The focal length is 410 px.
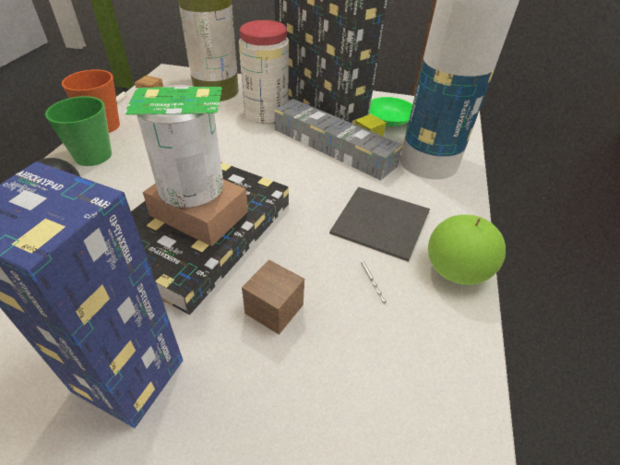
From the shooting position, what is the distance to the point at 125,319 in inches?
11.16

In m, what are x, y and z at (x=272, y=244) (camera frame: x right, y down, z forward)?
(-0.047, 0.015, 0.504)

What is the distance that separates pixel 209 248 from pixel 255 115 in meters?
0.327

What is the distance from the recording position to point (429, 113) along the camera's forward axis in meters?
0.552

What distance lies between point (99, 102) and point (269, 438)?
52.3 cm

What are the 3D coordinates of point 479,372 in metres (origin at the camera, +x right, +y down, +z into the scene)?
(0.159, 0.132, 0.398)

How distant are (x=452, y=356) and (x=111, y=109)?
2.016ft

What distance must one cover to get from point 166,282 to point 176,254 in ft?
0.132

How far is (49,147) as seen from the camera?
1.706m

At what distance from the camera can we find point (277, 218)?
0.539 meters

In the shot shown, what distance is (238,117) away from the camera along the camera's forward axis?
2.374 feet

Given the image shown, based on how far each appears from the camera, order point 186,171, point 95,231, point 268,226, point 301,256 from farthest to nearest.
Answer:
point 268,226 → point 301,256 → point 186,171 → point 95,231

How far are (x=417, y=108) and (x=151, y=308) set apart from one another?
17.15 inches

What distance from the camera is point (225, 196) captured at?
46.1 centimetres

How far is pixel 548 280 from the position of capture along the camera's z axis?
4.256 feet

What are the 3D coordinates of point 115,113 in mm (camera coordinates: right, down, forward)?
(-326, -198, 666)

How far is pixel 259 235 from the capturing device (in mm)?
512

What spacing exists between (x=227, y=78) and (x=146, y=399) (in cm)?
58.4

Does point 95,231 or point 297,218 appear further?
point 297,218

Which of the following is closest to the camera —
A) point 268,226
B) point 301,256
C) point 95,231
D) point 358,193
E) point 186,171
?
point 95,231

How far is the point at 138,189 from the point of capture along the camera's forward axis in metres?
0.570

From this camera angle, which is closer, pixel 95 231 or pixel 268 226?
pixel 95 231
